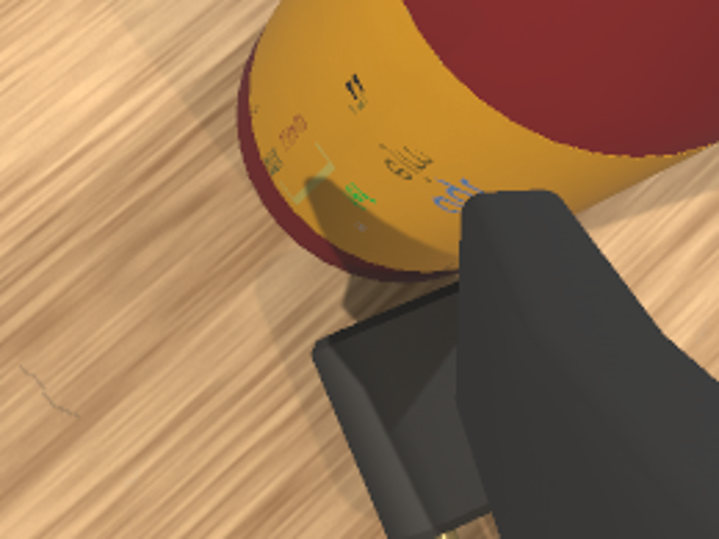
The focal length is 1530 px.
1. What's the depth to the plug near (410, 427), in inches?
Roughly 11.3 inches.
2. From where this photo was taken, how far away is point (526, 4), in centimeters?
18.1 centimeters from the camera.
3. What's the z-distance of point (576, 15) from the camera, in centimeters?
17.9 centimeters or so.
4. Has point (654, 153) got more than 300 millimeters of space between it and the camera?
no
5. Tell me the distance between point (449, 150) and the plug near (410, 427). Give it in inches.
Roughly 3.1 inches in a straight line.
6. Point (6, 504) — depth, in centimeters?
About 28.6 centimeters from the camera.
